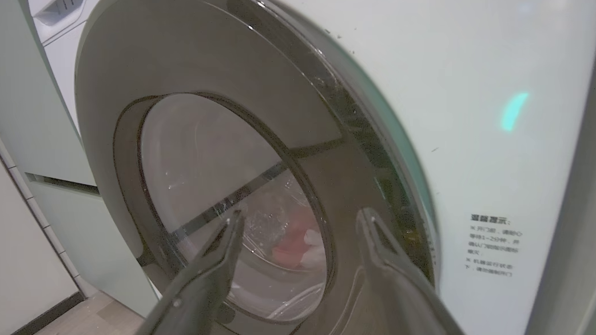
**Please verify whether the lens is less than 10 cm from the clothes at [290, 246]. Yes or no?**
No

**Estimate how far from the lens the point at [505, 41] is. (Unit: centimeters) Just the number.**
14.5

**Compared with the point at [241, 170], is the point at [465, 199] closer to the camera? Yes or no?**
Yes

